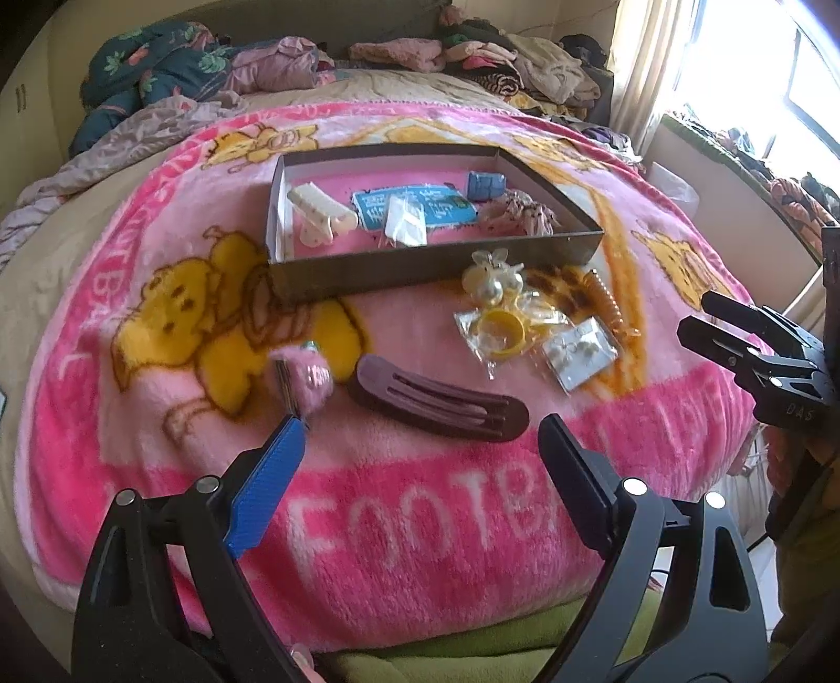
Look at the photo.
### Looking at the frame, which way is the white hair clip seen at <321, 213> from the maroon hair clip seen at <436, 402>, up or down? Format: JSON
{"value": "up"}

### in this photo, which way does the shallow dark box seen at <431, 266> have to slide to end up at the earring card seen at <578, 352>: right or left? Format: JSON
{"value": "right"}

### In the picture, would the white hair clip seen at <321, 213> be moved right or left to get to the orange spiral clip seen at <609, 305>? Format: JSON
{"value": "right"}

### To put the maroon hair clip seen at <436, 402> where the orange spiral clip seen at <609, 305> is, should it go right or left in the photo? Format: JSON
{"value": "right"}

